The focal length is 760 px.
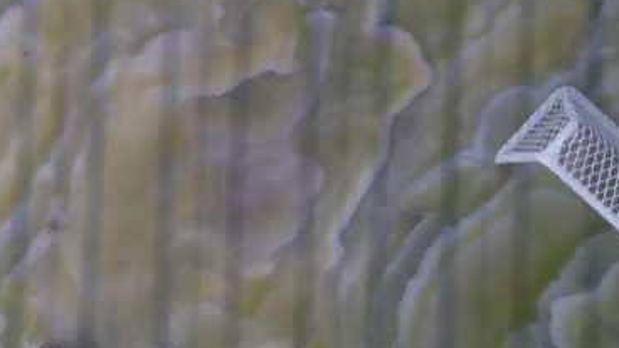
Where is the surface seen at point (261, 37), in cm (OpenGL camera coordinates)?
(-2.7, 7.7, -42.5)

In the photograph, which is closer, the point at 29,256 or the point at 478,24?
the point at 29,256

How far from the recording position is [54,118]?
1.344 ft

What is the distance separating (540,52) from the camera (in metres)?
0.443

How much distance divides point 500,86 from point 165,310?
225 millimetres

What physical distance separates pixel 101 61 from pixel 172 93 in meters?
0.043

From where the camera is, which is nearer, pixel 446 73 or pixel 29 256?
pixel 29 256

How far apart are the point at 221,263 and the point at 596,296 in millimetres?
209

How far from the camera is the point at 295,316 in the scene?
1.385ft

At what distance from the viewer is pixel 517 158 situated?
0.402 m

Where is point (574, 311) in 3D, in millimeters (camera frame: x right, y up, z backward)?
(145, -76, -441)

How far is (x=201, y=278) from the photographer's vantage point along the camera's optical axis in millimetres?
417

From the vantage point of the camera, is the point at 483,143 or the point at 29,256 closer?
the point at 29,256

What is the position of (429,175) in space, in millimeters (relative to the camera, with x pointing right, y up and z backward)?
(66, -1, -433)

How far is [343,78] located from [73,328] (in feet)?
0.672

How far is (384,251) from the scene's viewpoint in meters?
0.429

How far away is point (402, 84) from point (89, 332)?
222 mm

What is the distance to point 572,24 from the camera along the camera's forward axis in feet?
1.461

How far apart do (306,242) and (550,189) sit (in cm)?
13.9

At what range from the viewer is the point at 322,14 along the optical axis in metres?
0.429

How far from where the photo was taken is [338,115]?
42.8 centimetres
